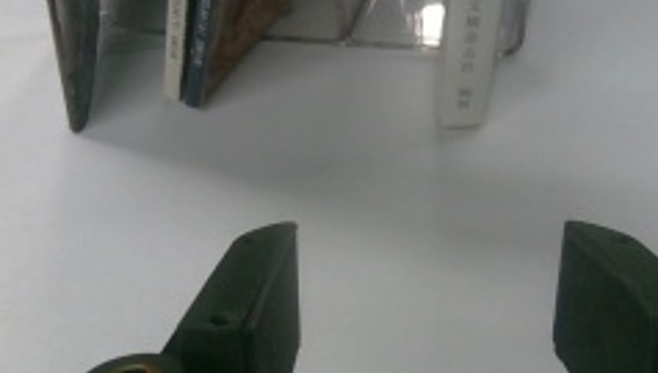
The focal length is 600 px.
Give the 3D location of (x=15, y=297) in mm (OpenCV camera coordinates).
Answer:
(-119, 42, 234)

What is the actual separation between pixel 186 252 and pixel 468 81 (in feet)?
0.402

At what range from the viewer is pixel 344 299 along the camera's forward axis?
8.03 inches

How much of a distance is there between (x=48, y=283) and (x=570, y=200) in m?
0.198

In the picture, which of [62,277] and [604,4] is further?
[604,4]

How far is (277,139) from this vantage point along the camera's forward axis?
0.258 meters

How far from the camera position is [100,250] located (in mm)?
238

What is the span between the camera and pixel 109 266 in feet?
0.764

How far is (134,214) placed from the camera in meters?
0.247

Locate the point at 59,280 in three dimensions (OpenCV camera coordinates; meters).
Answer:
(-0.102, 0.036, 0.235)

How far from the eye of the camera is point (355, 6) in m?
0.299

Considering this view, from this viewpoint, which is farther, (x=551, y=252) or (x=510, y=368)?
(x=551, y=252)

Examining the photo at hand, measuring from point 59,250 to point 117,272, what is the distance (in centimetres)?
3.1

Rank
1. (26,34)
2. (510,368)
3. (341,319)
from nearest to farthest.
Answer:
(510,368), (341,319), (26,34)

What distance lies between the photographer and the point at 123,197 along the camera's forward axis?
0.254 meters

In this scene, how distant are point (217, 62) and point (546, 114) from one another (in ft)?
0.475

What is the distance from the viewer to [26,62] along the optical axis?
0.327 metres

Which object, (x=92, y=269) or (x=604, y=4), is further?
(x=604, y=4)

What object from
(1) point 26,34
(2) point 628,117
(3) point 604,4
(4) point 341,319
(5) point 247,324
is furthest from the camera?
(1) point 26,34

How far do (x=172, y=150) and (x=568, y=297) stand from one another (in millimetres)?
206

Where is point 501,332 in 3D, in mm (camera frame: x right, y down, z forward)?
(55, 47, 186)

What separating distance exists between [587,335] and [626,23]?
22.4cm

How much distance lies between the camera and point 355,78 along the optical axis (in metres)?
0.272
